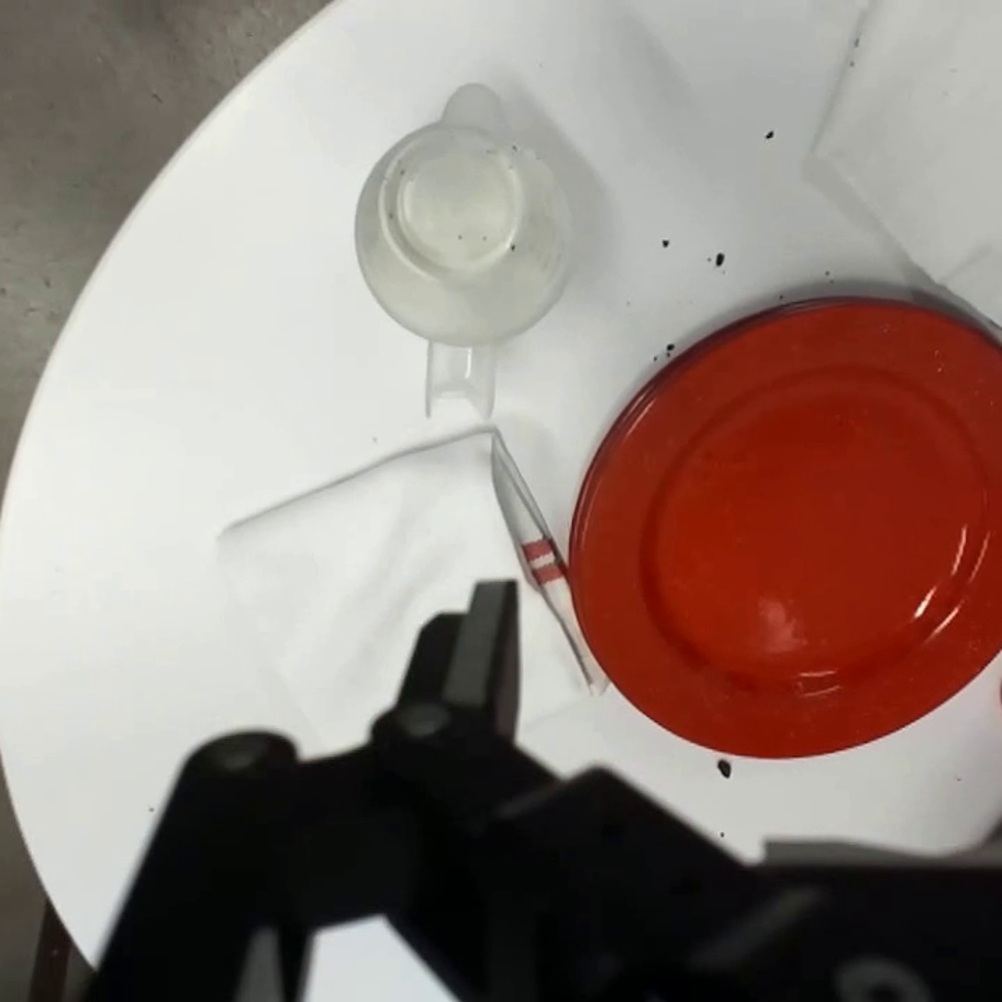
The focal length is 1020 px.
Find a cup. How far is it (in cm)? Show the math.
Pixel: (455, 196)
Edge pixels: (377, 298), (568, 206)
Size in the image = √((568 - 377)² + (298 - 206)²) = 212 px
True size ≈ 8.3 cm
Depth = focal length · true size / size in the image = 1020 · 8.3 / 212 = 39.9 cm
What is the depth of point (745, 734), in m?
0.56
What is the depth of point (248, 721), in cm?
53.7
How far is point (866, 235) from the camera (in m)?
0.48
